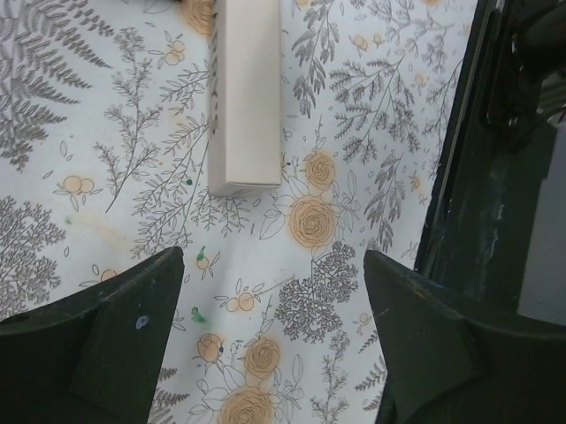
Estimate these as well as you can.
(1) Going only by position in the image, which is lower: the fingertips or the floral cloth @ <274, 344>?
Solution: The floral cloth @ <274, 344>
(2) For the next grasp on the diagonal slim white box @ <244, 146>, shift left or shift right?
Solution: Left
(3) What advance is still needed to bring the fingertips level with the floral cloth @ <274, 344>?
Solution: About 8 millimeters
